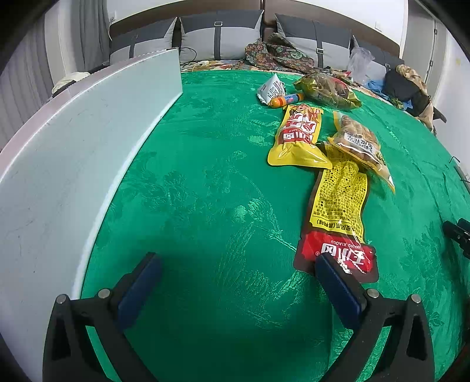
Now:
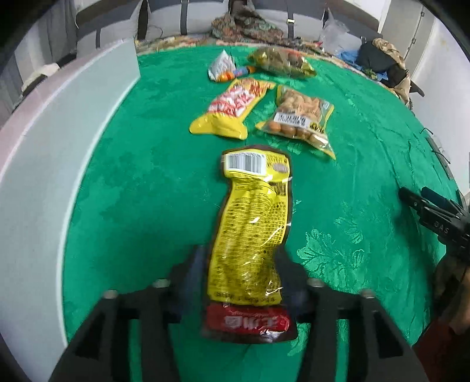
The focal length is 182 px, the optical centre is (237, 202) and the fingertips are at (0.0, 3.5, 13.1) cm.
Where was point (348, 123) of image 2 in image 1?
[395, 157]
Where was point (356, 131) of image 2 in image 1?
[403, 165]
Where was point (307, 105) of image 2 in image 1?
[366, 137]
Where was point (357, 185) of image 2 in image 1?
[412, 222]
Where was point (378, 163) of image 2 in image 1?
[424, 198]
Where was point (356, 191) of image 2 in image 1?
[412, 228]
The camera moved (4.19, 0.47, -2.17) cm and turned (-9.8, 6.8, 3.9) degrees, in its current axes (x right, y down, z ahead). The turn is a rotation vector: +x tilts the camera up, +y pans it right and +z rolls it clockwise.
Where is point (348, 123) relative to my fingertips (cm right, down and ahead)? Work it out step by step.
Match in image 1: (395, 157)
Lens distortion: too large to triangulate
Depth by eye ≈ 22.8 cm
Right of the camera ≈ 17.6 cm
Down from the camera ≈ -12.5 cm
From the fingertips = (right, down, depth) − fingertips = (17.6, -12.5, 22.8) − (0.0, 3.5, 13.1) = (17.6, -16.0, 9.7) cm
Would closing now pinch that exact spot? no
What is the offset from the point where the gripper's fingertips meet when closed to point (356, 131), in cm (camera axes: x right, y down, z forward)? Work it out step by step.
Match in image 1: (403, 165)
Lens distortion: too large to triangulate
Depth by eye ≈ 22.2 cm
Right of the camera ≈ 18.5 cm
Down from the camera ≈ -11.1 cm
From the fingertips = (right, down, depth) − fingertips = (18.5, -11.1, 22.2) − (0.0, 3.5, 13.1) = (18.5, -14.6, 9.1) cm
Would closing now pinch that exact spot? no
